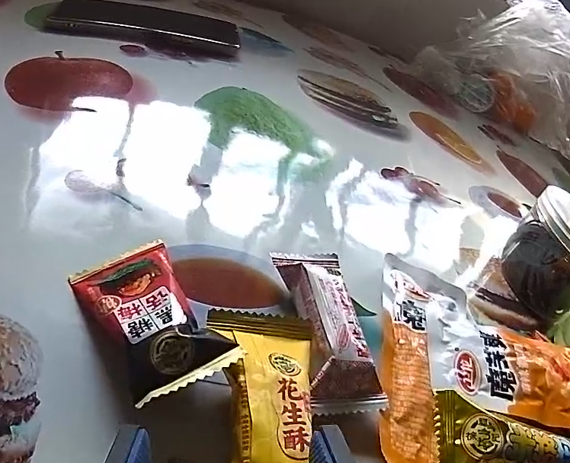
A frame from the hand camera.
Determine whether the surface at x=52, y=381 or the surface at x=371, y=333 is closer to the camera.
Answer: the surface at x=52, y=381
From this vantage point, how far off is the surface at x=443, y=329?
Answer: 20.6 cm
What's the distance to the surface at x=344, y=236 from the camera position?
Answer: 24.5 cm
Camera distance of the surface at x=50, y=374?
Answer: 13.4 cm
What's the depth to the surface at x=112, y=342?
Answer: 15.1 cm
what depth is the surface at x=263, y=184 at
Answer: 25.0 cm
